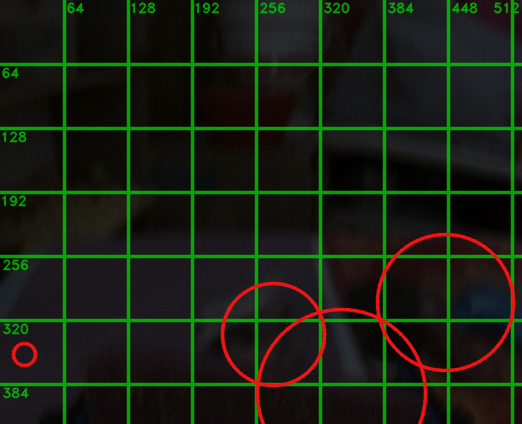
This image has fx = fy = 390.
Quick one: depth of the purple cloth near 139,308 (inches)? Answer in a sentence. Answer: I'd say 14.1 inches.
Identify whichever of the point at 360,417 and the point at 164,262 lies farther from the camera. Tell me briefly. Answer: The point at 164,262, by depth.
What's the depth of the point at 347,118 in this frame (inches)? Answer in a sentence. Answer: I'd estimate 39.7 inches.
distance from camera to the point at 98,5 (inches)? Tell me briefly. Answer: Close to 27.5 inches.
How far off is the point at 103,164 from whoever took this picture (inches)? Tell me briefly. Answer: Depth: 32.9 inches.
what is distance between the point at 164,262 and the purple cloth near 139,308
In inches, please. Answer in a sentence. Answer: The distance is about 3.3 inches.
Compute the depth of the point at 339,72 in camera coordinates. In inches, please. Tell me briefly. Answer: 38.8 inches from the camera.
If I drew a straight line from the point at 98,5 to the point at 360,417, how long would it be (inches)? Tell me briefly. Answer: 34.1 inches
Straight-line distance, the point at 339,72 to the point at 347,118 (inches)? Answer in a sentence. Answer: It's about 4.9 inches.
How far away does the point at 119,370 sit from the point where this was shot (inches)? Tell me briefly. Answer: 3.0 inches.
